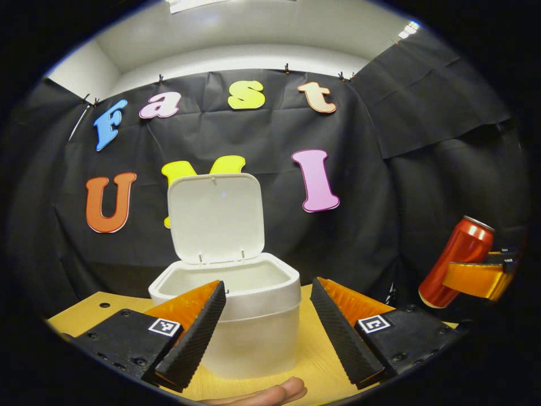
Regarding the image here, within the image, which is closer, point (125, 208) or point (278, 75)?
point (125, 208)

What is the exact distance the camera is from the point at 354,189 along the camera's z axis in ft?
2.492

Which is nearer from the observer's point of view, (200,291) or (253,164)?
(200,291)

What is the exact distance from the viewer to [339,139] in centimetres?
77.9

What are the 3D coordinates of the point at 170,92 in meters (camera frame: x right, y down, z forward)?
(-0.548, -0.697, 0.700)

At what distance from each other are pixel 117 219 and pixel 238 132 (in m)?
0.693

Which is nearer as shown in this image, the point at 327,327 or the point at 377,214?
the point at 327,327

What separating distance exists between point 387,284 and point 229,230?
875mm

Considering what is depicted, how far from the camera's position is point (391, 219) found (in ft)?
2.348

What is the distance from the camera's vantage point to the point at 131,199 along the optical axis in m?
0.573

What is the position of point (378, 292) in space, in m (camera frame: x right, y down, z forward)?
(0.555, 0.516, 0.691)

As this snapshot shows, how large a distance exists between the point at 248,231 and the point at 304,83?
1.117 meters

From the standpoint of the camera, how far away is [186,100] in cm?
72.8

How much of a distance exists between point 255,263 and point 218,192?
17.5cm

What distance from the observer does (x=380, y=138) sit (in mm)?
729

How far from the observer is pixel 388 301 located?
2.264 feet

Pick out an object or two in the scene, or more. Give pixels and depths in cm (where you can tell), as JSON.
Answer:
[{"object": "garbage bin", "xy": [243, 321], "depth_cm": 16.2}, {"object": "table", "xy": [80, 313]}]

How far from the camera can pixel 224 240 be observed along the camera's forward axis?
0.341m
